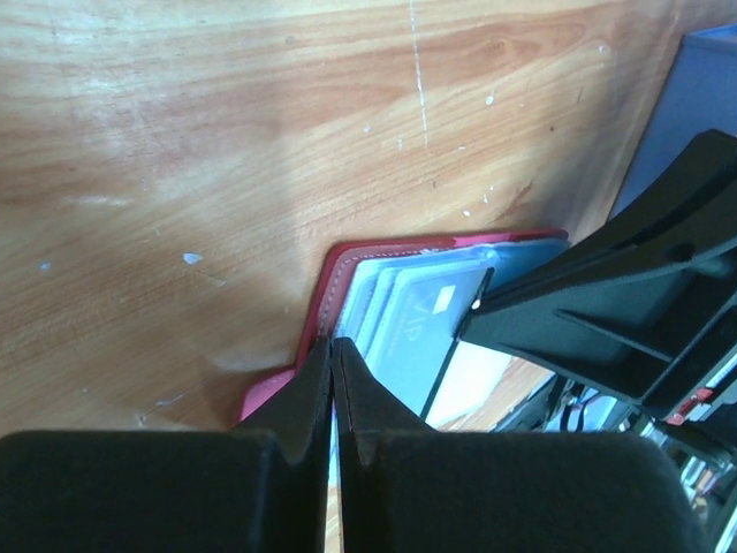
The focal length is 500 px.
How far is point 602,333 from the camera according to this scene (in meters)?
0.195

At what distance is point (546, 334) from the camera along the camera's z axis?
199mm

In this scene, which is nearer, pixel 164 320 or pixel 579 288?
pixel 164 320

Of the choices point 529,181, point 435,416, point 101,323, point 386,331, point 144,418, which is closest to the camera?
point 101,323

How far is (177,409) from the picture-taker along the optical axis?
0.123 meters

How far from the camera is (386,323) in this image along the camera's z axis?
0.164m

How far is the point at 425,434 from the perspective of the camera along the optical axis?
0.034 meters

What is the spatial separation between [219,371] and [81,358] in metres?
0.037

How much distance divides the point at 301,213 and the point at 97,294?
0.162 feet

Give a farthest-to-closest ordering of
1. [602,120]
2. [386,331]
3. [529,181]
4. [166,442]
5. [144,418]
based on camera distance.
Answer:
1. [602,120]
2. [529,181]
3. [386,331]
4. [144,418]
5. [166,442]

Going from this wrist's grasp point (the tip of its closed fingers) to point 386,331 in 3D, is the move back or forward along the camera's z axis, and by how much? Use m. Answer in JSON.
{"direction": "forward", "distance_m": 0.018}

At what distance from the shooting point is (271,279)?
0.125 m

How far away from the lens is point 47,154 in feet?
0.245

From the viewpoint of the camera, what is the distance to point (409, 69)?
0.124m

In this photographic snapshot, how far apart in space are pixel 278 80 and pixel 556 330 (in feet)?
0.484

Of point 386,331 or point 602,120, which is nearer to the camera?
point 386,331

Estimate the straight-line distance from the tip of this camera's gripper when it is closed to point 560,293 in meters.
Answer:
0.091

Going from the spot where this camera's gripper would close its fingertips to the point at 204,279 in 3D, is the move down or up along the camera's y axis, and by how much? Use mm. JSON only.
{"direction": "up", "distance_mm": 19}

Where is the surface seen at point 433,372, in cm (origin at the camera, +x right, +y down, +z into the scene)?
(2.7, 4.0, 21.0)

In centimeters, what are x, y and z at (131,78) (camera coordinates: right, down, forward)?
(-3.9, -3.2, 7.8)

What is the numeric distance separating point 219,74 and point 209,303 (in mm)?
51

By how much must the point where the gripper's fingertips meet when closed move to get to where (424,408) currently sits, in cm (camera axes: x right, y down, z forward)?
(3.5, 3.9, 7.6)

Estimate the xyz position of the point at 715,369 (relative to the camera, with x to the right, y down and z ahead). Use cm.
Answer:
(12.5, 3.4, 18.6)

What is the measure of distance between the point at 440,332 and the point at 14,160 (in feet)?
0.500

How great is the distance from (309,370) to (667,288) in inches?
5.95

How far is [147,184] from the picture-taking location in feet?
0.292
